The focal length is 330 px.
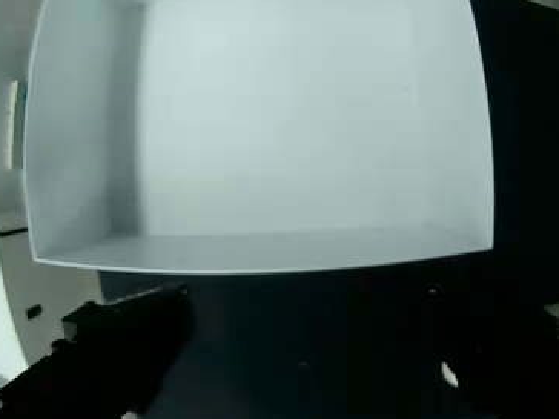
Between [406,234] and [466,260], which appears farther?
[466,260]

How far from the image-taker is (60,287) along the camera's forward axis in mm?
703

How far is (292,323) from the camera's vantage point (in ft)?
1.187

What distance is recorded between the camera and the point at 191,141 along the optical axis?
13.67 inches

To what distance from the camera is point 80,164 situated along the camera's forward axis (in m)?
0.303

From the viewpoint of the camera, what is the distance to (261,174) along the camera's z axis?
0.345 m

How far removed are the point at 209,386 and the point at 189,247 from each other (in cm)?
22.0

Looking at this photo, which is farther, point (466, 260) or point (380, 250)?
point (466, 260)

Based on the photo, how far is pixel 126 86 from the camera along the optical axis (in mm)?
346

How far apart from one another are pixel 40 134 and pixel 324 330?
0.364 metres

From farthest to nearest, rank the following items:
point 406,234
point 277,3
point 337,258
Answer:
point 277,3, point 406,234, point 337,258

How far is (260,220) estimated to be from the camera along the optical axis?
351 millimetres

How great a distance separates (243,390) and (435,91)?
0.419m

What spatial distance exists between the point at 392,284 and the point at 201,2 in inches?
15.90

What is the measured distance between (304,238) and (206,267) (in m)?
0.117

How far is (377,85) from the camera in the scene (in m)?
0.324

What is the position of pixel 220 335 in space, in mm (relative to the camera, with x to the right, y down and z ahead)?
(-73, 154, 371)

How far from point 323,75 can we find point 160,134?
19.5cm

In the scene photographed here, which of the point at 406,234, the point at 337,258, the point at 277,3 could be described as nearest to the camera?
the point at 337,258

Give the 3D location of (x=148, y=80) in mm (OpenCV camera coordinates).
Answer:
(-160, -149, 343)

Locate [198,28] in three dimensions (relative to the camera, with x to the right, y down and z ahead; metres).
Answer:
(-0.099, -0.209, 0.331)

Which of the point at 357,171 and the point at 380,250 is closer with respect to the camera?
the point at 380,250

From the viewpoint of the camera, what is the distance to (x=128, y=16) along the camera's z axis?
1.101 ft
